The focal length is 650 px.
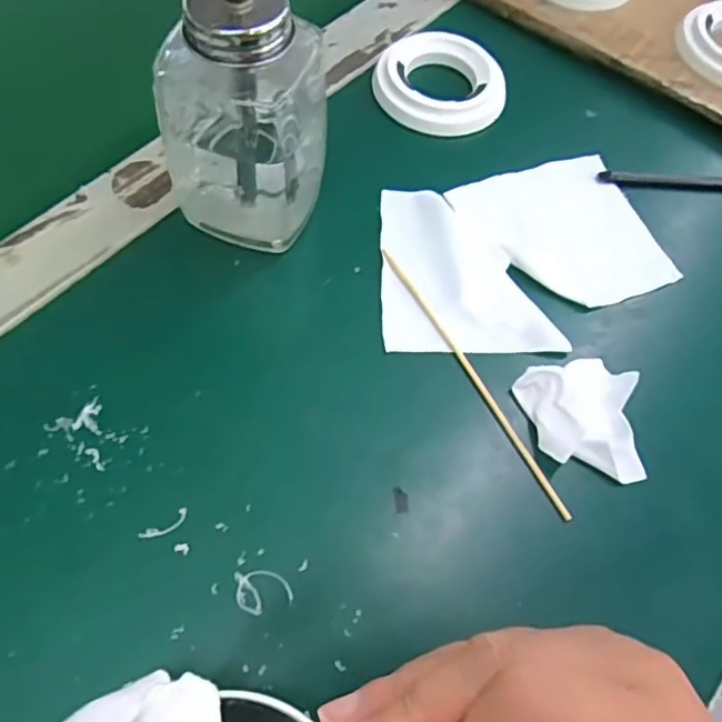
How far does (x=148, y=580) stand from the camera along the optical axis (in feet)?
0.766

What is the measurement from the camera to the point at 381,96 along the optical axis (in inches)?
14.15

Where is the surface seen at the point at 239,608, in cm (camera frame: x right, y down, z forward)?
(-4.4, 8.9, 23.2)

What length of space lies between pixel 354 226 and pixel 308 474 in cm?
12.9

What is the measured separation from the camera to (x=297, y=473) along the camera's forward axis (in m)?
0.258

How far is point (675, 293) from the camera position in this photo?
313mm

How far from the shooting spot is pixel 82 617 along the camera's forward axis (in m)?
0.227

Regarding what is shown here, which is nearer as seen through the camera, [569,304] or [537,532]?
[537,532]

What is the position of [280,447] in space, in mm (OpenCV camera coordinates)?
(-33, 35, 262)

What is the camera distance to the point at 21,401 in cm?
26.3

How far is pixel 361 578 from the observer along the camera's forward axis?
0.241m

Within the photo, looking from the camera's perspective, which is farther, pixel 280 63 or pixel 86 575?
pixel 280 63

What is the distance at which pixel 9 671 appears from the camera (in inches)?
8.61

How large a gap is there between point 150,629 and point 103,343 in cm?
12.0

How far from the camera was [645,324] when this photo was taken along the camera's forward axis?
0.306m

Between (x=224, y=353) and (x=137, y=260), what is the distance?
0.065 meters

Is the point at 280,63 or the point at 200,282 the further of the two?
the point at 200,282

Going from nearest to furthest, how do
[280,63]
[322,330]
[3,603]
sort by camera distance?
[3,603], [280,63], [322,330]

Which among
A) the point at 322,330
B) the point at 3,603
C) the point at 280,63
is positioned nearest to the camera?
the point at 3,603

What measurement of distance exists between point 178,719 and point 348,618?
0.094m

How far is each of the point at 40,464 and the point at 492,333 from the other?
7.72 inches

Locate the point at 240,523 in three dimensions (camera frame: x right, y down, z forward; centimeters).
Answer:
(-4.6, 6.2, 24.7)

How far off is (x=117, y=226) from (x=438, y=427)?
178mm
